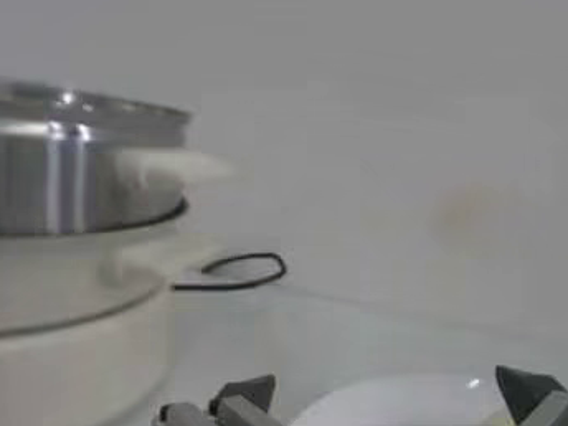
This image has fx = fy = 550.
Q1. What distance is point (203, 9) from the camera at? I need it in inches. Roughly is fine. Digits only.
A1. 29

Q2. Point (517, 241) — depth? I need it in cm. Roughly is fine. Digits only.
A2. 61

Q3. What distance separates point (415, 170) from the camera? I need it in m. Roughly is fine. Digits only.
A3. 0.64

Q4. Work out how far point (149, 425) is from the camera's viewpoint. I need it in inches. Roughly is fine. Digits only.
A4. 15

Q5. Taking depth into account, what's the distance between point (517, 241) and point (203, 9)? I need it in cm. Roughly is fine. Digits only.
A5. 48

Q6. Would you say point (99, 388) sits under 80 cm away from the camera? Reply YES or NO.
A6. YES

